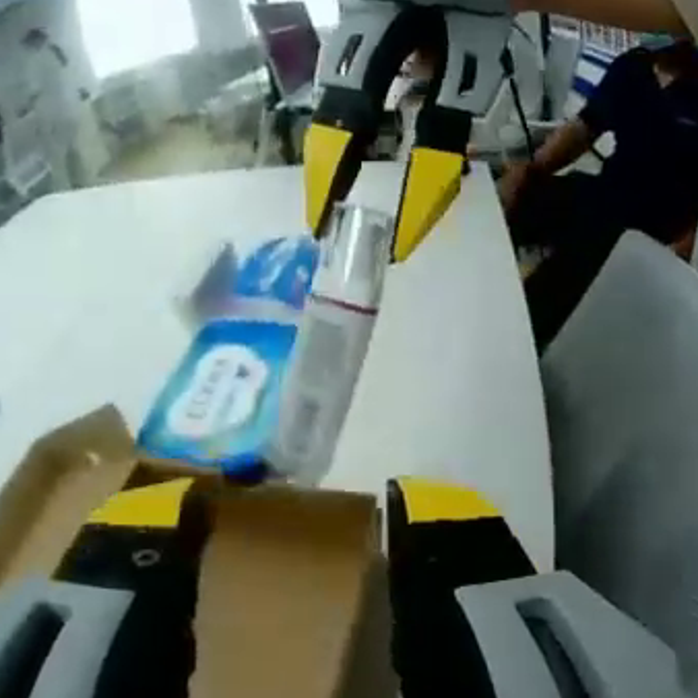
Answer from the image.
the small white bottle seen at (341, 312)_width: 2.7 centimetres
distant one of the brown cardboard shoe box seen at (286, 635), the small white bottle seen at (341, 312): The brown cardboard shoe box
